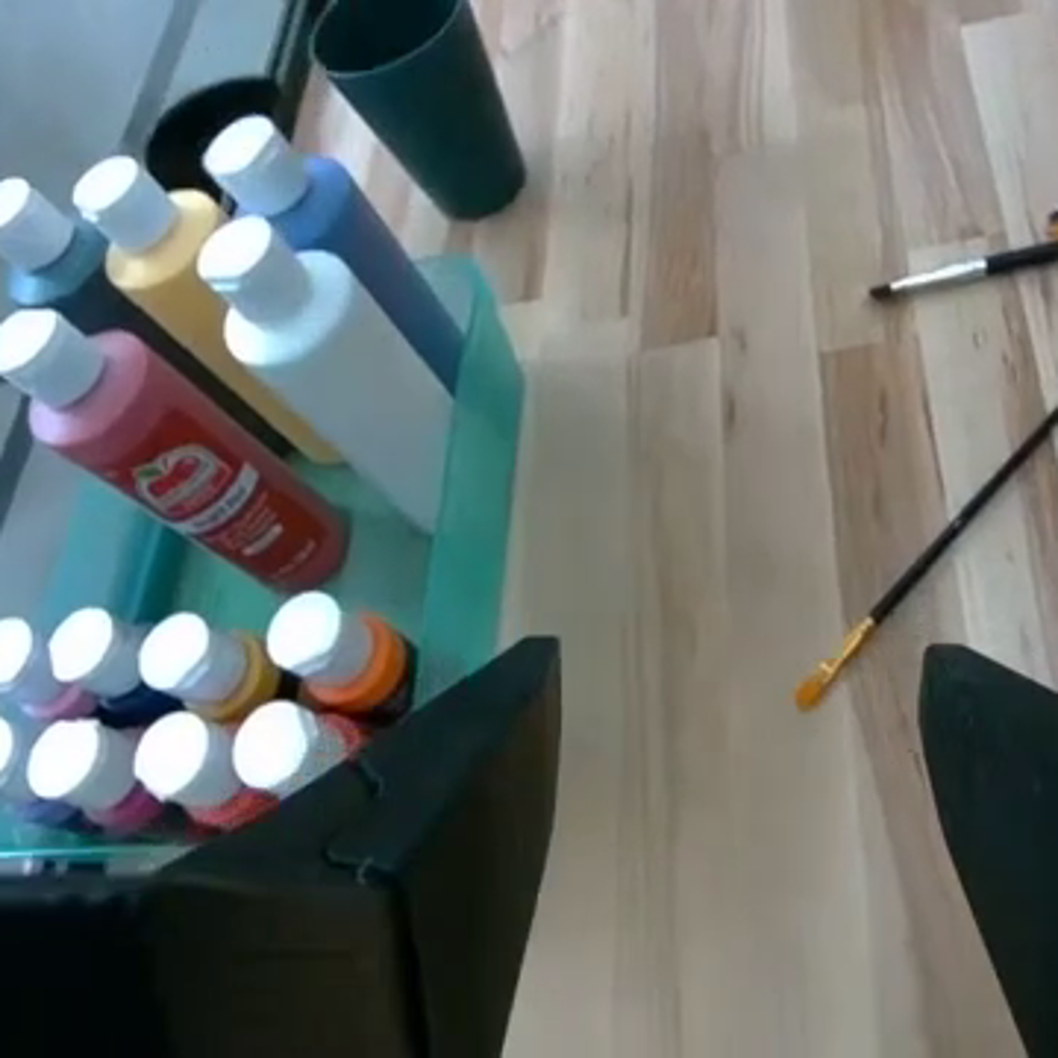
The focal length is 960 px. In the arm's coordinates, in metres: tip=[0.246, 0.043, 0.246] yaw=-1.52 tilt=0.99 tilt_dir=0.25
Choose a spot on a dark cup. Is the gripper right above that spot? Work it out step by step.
Dark cup: pixel (421, 104)
Going straight down, the gripper lands at: (919, 1011)
Gap right in the picture ~ -0.163 m
Gap up in the picture ~ 0.378 m
Picture right, in the arm's axes = (cos(yaw), sin(yaw)) = (cos(-1.52), sin(-1.52)) = (0.051, -0.999)
Picture up, in the arm's axes = (-sin(yaw), cos(yaw)) = (0.999, 0.051)
Move = gap right * picture right + gap up * picture up = -0.163 * (0.051, -0.999) + 0.378 * (0.999, 0.051) = (0.369, 0.182) m
New position = tip + move = (0.246, 0.043) + (0.369, 0.182) = (0.615, 0.225) m
Length of the move = sqrt(0.369**2 + 0.182**2) = 0.411 m
Lined up (within 0.02 m)? 0.411 >= 0.02, so no
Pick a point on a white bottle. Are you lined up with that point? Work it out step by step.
White bottle: pixel (318, 324)
Going straight down, the gripper lands at: (919, 1011)
Gap right in the picture ~ -0.153 m
Gap up in the picture ~ 0.190 m
Picture right, in the arm's axes = (cos(yaw), sin(yaw)) = (cos(-1.52), sin(-1.52)) = (0.051, -0.999)
Picture up, in the arm's axes = (-sin(yaw), cos(yaw)) = (0.999, 0.051)
Move = gap right * picture right + gap up * picture up = -0.153 * (0.051, -0.999) + 0.190 * (0.999, 0.051) = (0.182, 0.163) m
New position = tip + move = (0.246, 0.043) + (0.182, 0.163) = (0.428, 0.206) m
Length of the move = sqrt(0.182**2 + 0.163**2) = 0.244 m
Lined up (within 0.02 m)? 0.244 >= 0.02, so no
